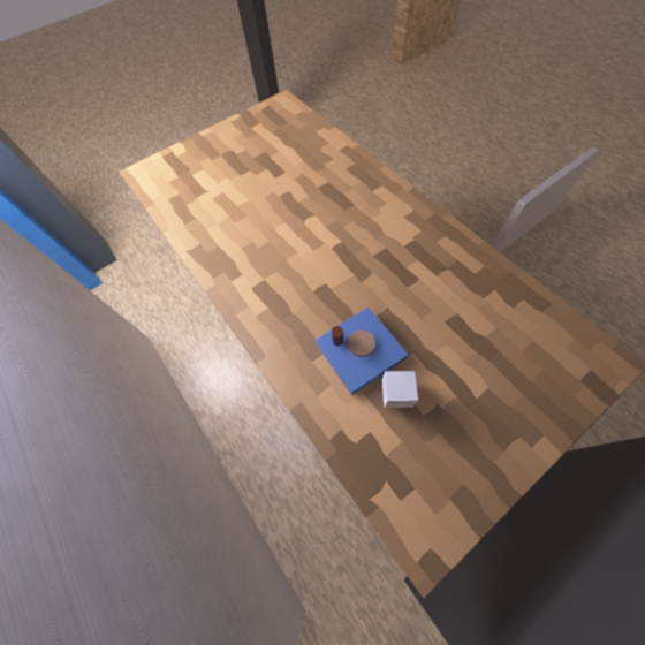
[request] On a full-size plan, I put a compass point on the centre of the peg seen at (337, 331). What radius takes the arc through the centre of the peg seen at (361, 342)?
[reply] ~48 millimetres.
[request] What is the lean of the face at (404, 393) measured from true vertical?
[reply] ~90°.
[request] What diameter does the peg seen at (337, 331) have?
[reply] ~23 millimetres.
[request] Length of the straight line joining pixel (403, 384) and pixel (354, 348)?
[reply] ~118 millimetres.
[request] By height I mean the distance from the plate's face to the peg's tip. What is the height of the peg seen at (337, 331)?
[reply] ~45 millimetres.
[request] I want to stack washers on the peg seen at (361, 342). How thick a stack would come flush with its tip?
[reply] ~9 millimetres.
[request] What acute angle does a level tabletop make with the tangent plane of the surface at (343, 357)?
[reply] ~1°.
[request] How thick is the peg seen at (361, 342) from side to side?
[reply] ~55 millimetres.
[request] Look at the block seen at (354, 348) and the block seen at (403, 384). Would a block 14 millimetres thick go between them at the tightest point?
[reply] Nope.
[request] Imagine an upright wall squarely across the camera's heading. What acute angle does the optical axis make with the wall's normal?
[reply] ~63°.
